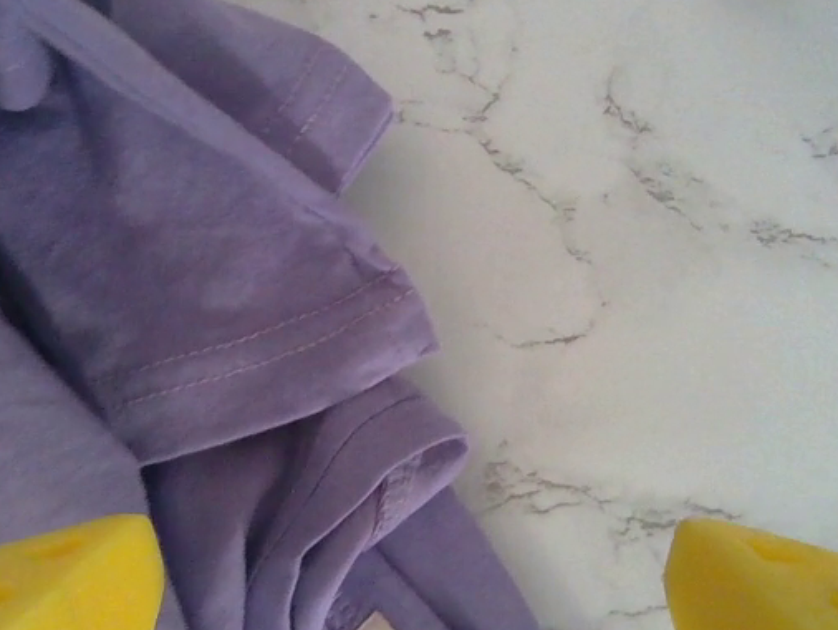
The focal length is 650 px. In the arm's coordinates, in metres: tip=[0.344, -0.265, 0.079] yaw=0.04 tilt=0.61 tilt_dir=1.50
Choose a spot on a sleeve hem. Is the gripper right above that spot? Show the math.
Sleeve hem: at (277, 345)
Spot straight below the gripper: (398, 508)
Error right in the image ~ -0.026 m
Error up in the image ~ 0.034 m
Image right, in the arm's axes = (cos(yaw), sin(yaw)) = (cos(0.04), sin(0.04)) = (0.999, 0.040)
Image up, in the arm's axes = (-sin(yaw), cos(yaw)) = (-0.040, 0.999)
Move = error right * image right + error up * image up = -0.026 * (0.999, 0.040) + 0.034 * (-0.040, 0.999) = (-0.027, 0.033) m
Goal = tip + move = (0.344, -0.265) + (-0.027, 0.033) = (0.317, -0.232) m
Distance to move = sqrt((-0.027)**2 + 0.033**2) = 0.043 m
Lined up (within 0.02 m)? 0.043 >= 0.02, so no
